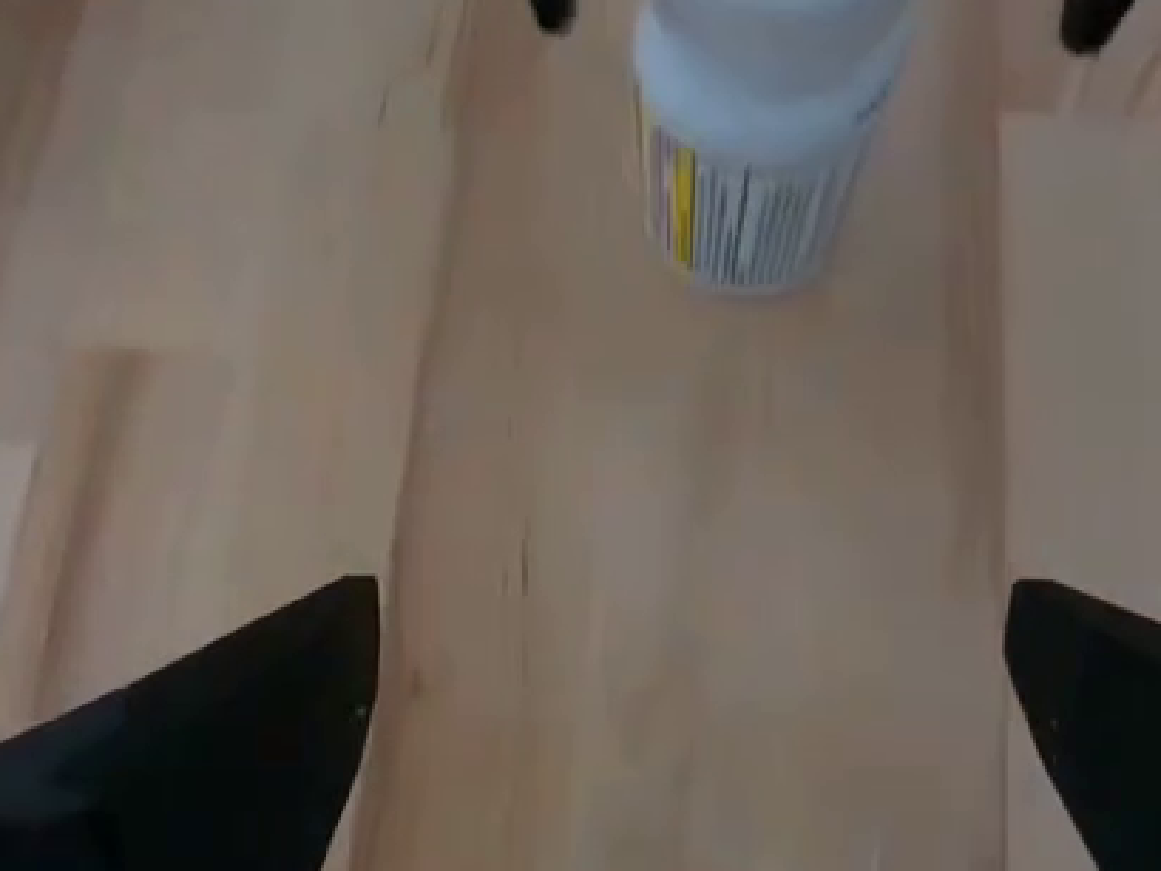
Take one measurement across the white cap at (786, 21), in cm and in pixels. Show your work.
Real size ≈ 3.8 cm
Endpoints: (665, 21), (901, 21)
Size in pixels = 901 - 665 = 236 px
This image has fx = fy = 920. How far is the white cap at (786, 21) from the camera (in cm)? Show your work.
Distance from the camera = focal length * real size / size in pixels = 920 * 3.8 / 236 = 14.8 cm
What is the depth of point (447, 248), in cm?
23.0
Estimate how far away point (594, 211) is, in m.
0.231
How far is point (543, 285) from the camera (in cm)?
22.7
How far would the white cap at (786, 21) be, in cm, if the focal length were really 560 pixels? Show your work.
Distance from the camera = focal length * real size / size in pixels = 560 * 3.8 / 236 = 9.0 cm
